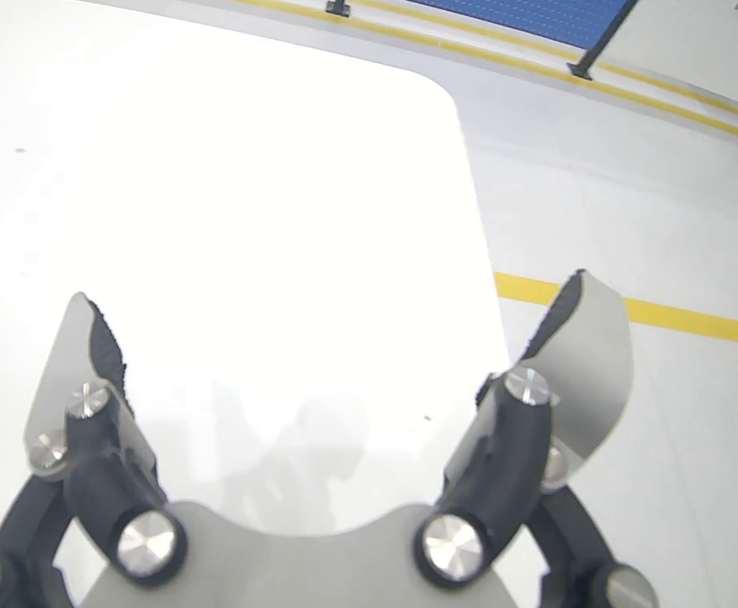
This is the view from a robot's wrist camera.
the spot at (664,186) further than 3 metres from cam
A) Yes
B) No
Answer:
B
Of the spot at (243,582) and the spot at (291,79), which lies nearer to the camera?
A) the spot at (291,79)
B) the spot at (243,582)
Answer:
B
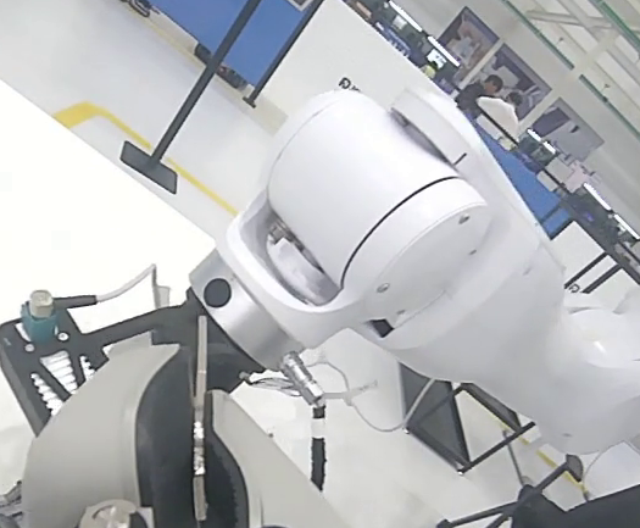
the key at (200,435) further than 0.08 metres from cam
A) No
B) Yes
Answer:
B
Of the spot at (307,318) and the spot at (532,22), which lies nearer to the camera?
A) the spot at (307,318)
B) the spot at (532,22)
Answer:
A
